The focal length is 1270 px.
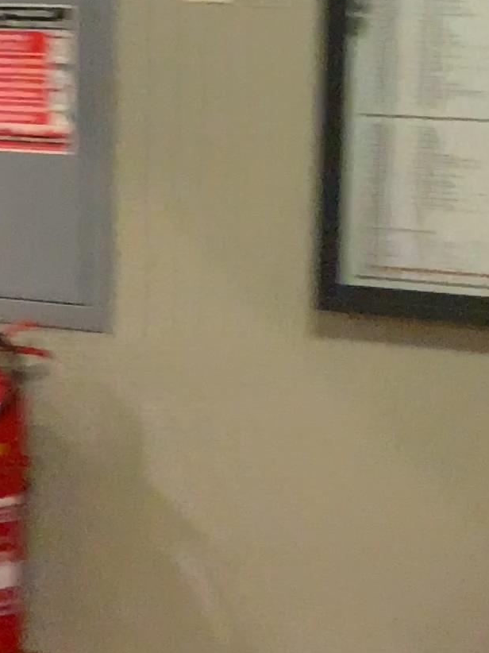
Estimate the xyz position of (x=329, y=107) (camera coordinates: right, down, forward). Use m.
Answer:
(0.16, -0.40, 2.31)

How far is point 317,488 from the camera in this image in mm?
2484

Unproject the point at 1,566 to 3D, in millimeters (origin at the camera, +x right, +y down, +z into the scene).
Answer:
(-497, 487, 2676)

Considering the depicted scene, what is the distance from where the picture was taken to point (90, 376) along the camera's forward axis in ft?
8.48

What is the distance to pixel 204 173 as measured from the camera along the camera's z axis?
2.42 meters

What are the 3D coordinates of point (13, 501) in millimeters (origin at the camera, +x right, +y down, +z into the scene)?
(-472, 354, 2660)

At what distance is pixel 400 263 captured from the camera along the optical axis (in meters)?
2.34

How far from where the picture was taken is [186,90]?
239cm

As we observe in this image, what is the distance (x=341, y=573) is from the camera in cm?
250

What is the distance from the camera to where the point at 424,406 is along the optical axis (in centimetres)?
239

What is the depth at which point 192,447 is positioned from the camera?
2.55 m

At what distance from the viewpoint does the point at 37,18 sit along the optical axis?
2438mm
